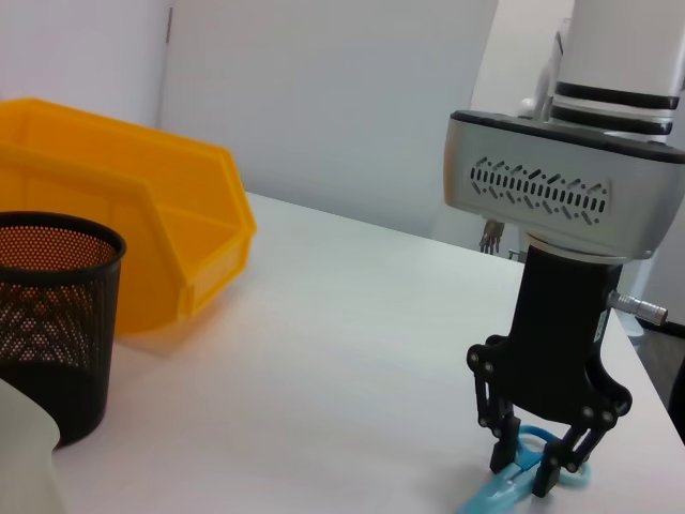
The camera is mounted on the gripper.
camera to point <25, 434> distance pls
It's roughly 28.4 centimetres from the lens.

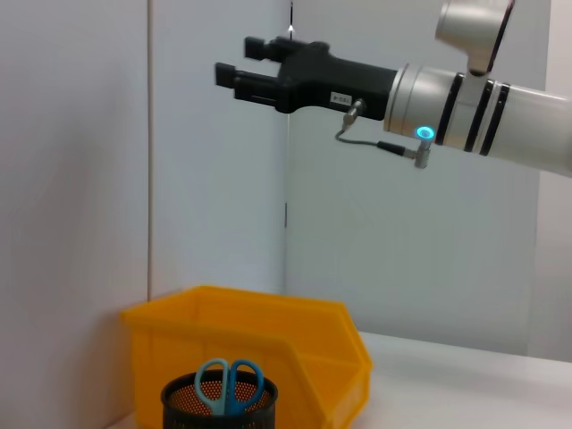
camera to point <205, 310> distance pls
It's roughly 63.8 centimetres from the lens.

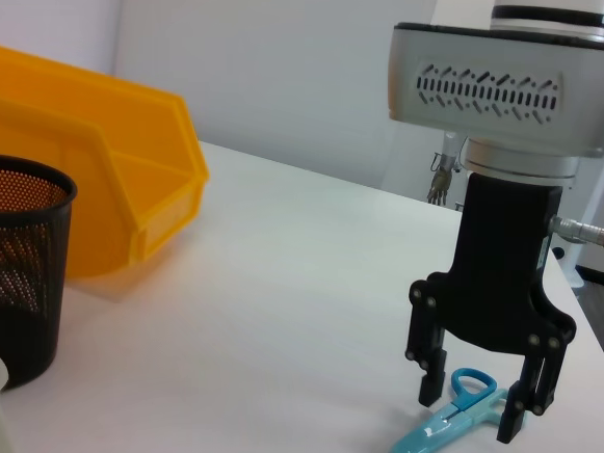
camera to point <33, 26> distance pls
It's roughly 64.3 centimetres from the lens.

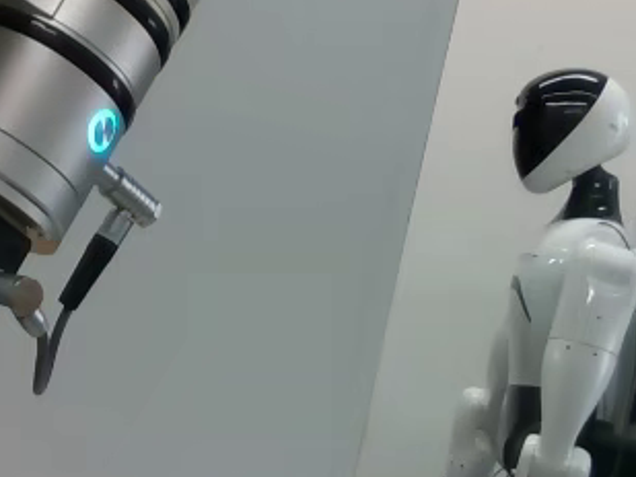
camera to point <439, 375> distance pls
It's roughly 282.4 centimetres from the lens.

